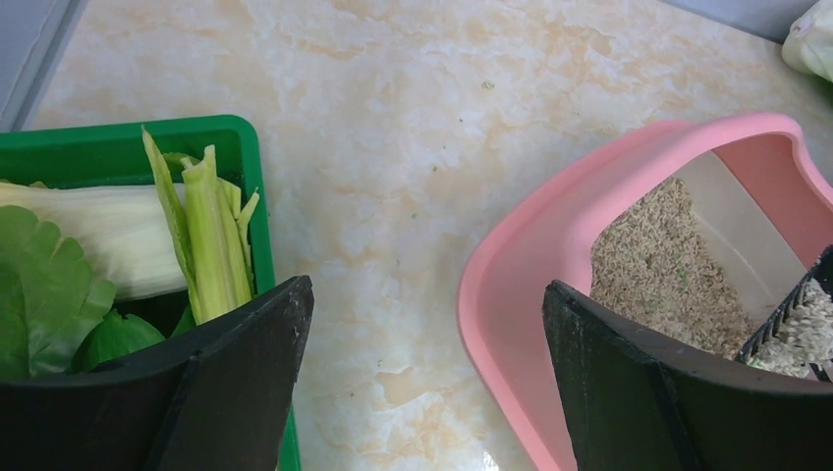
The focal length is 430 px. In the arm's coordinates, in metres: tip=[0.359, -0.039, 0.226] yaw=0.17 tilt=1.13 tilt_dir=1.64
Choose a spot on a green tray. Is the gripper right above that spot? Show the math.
Green tray: pixel (77, 157)
Spot straight below the gripper: (371, 321)
Offset right in the picture: about -0.206 m
Offset up in the picture: about 0.102 m
Picture right, in the arm's axes = (cos(yaw), sin(yaw)) = (cos(0.17), sin(0.17)) = (0.986, 0.169)
Picture up, in the arm's axes = (-sin(yaw), cos(yaw)) = (-0.169, 0.986)
Move = offset right * picture right + offset up * picture up = -0.206 * (0.986, 0.169) + 0.102 * (-0.169, 0.986) = (-0.220, 0.066) m
Goal = tip + move = (0.359, -0.039) + (-0.220, 0.066) = (0.139, 0.027) m
Distance to move = sqrt((-0.220)^2 + 0.066^2) = 0.230 m
Lined up (within 0.02 m)? 0.230 >= 0.02, so no
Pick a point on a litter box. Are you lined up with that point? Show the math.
Litter box: pixel (739, 157)
Spot straight below the gripper: (371, 321)
Offset right in the picture: about 0.265 m
Offset up in the picture: about 0.121 m
Picture right, in the arm's axes = (cos(yaw), sin(yaw)) = (cos(0.17), sin(0.17)) = (0.986, 0.169)
Picture up, in the arm's axes = (-sin(yaw), cos(yaw)) = (-0.169, 0.986)
Move = offset right * picture right + offset up * picture up = 0.265 * (0.986, 0.169) + 0.121 * (-0.169, 0.986) = (0.241, 0.164) m
Goal = tip + move = (0.359, -0.039) + (0.241, 0.164) = (0.600, 0.125) m
Distance to move = sqrt(0.241^2 + 0.164^2) = 0.292 m
Lined up (within 0.02 m)? 0.292 >= 0.02, so no
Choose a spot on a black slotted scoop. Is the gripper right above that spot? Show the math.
Black slotted scoop: pixel (794, 298)
Spot straight below the gripper: (371, 321)
Offset right in the picture: about 0.203 m
Offset up in the picture: about 0.005 m
Picture right, in the arm's axes = (cos(yaw), sin(yaw)) = (cos(0.17), sin(0.17)) = (0.986, 0.169)
Picture up, in the arm's axes = (-sin(yaw), cos(yaw)) = (-0.169, 0.986)
Move = offset right * picture right + offset up * picture up = 0.203 * (0.986, 0.169) + 0.005 * (-0.169, 0.986) = (0.199, 0.039) m
Goal = tip + move = (0.359, -0.039) + (0.199, 0.039) = (0.558, 0.000) m
Distance to move = sqrt(0.199^2 + 0.039^2) = 0.203 m
Lined up (within 0.02 m)? 0.203 >= 0.02, so no
